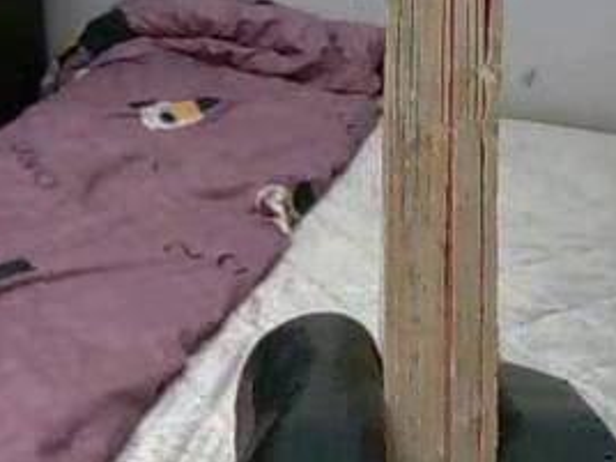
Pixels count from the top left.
The spot at pixel (152, 371) appears at a camera distance of 766 millimetres.
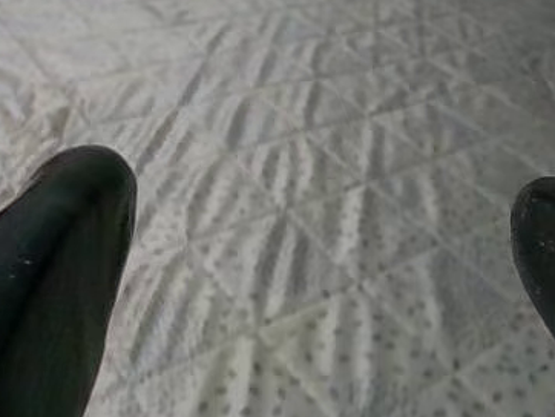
The spot at pixel (192, 105) appears at a camera distance of 690 millimetres.
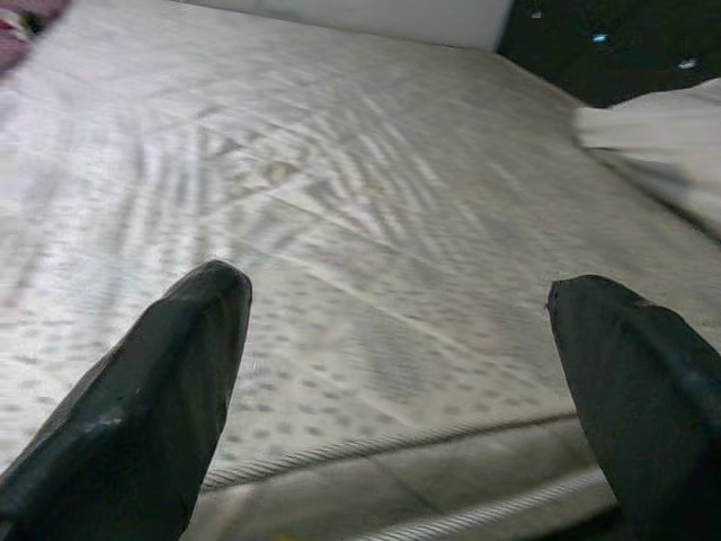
The spot at pixel (26, 249) appears at a camera distance of 402 millimetres.
